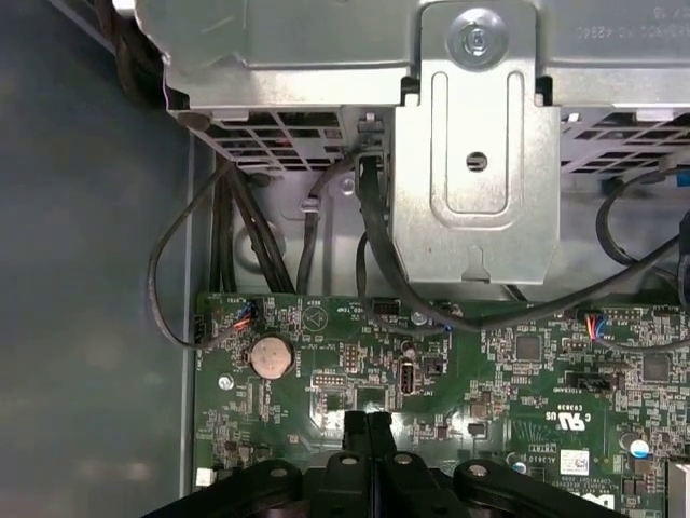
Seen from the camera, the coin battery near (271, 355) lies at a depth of 21 cm.
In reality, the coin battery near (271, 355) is 2 cm wide.
